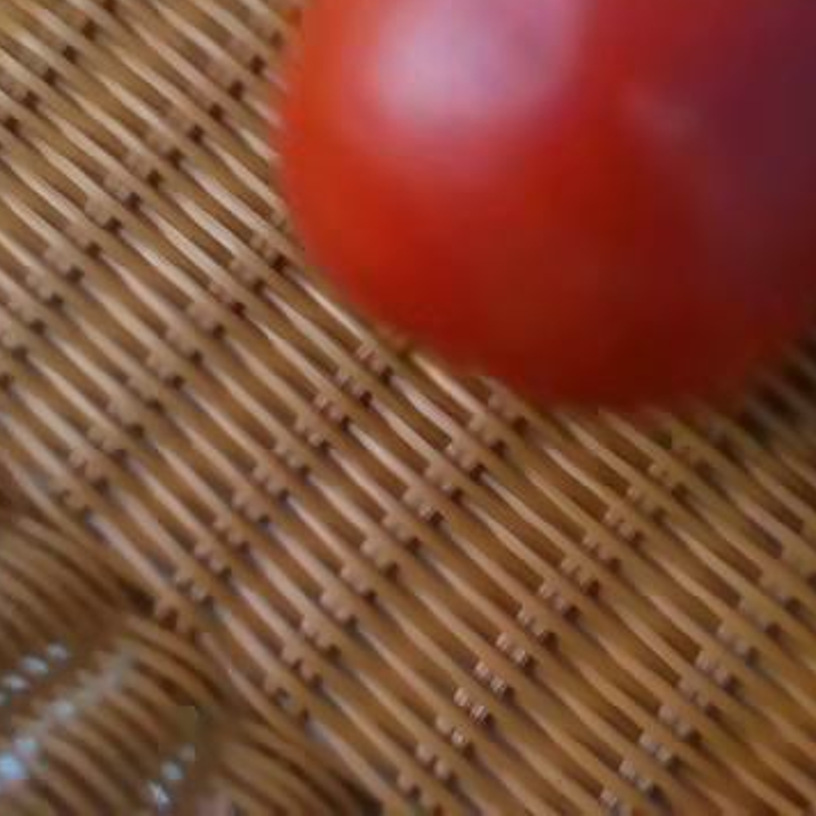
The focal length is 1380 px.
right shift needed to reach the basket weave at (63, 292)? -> no
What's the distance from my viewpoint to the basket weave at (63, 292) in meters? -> around 0.232 meters
